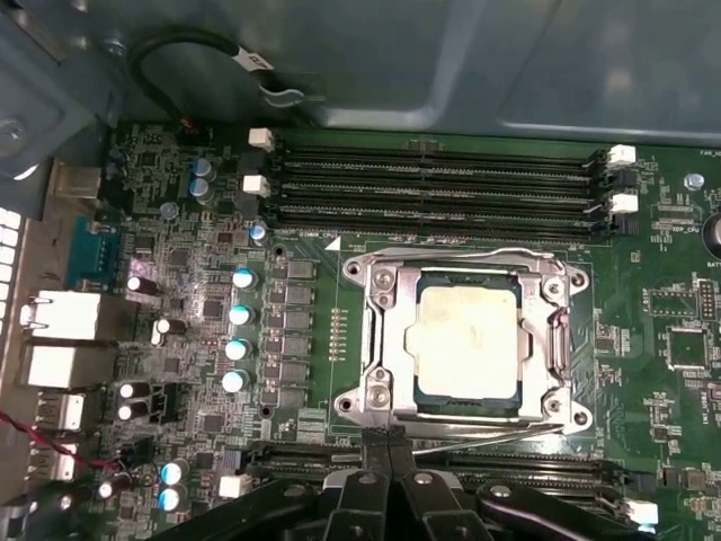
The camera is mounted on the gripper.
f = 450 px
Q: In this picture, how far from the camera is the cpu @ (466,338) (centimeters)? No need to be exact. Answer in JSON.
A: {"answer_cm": 18}
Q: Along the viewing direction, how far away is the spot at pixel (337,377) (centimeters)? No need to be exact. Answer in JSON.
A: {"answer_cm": 18}
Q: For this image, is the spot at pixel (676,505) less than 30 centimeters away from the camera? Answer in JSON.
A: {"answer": true}
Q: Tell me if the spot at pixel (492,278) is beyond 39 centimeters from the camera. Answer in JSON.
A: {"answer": false}
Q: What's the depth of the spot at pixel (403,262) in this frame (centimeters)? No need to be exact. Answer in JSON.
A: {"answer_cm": 19}
